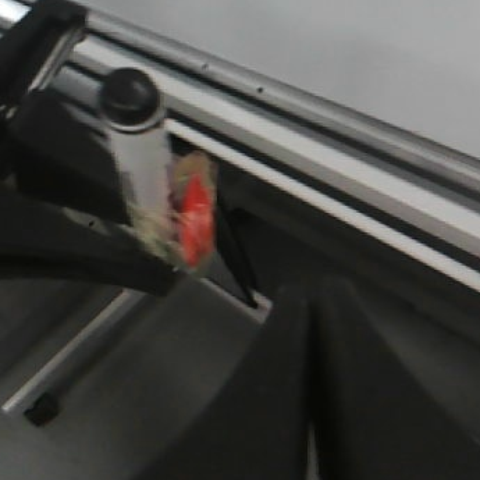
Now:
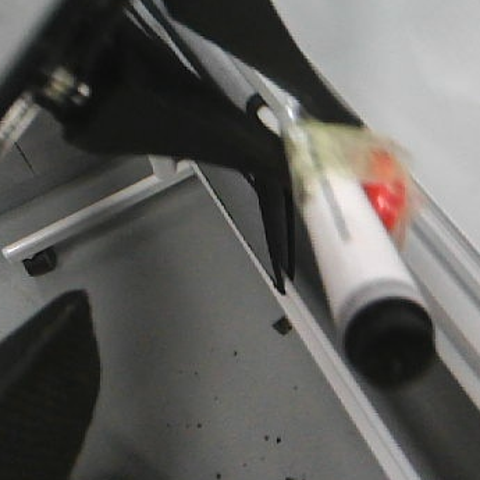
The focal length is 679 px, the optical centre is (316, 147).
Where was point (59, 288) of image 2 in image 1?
[68, 430]
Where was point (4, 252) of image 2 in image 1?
[4, 409]
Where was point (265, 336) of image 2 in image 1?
hidden
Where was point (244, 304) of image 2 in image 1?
hidden
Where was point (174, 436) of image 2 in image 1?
out of view
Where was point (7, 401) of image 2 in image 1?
on the gripper
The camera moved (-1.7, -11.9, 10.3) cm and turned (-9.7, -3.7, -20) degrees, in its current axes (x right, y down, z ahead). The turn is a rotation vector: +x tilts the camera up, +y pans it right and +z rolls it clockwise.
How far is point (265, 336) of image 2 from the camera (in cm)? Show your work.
In image 1: hidden, so can't triangulate
Depth by eye ≈ 108.7 cm
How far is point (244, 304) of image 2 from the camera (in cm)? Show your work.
In image 1: hidden, so can't triangulate
Depth by eye ≈ 112.0 cm
